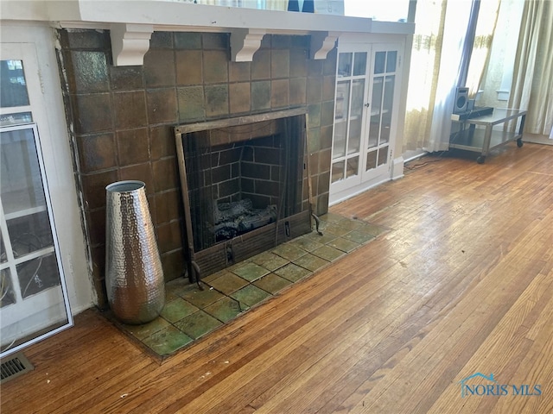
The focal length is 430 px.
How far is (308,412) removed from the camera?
156cm

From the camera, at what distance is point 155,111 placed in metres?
2.05

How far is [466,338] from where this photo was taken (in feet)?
6.40

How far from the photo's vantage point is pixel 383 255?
2.72 meters

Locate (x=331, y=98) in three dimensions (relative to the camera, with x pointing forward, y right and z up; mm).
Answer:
(3039, 386, 762)

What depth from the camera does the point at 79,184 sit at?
6.34 ft

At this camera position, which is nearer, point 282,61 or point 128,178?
point 128,178

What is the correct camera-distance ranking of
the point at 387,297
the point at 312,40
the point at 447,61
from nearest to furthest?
1. the point at 387,297
2. the point at 312,40
3. the point at 447,61

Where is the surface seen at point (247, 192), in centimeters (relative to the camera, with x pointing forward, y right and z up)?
(304, -20, 10)

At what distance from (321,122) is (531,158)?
3.45m

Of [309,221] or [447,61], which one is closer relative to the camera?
[309,221]

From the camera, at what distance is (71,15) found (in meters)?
1.59

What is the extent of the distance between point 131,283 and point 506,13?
5875 millimetres

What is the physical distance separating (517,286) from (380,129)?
76.5 inches

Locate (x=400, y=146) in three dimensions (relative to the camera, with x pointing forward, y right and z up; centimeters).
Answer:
(422, 121, 59)

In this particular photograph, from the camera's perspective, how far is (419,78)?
4.57 m

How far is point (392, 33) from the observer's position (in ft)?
11.6

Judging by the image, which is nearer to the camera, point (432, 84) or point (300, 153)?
point (300, 153)

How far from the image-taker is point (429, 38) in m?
4.49

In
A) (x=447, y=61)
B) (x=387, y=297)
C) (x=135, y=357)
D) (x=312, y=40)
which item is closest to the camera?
(x=135, y=357)

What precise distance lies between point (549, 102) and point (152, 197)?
5.50 meters

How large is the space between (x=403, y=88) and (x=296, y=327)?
2.77 m

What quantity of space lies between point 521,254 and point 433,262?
61 centimetres
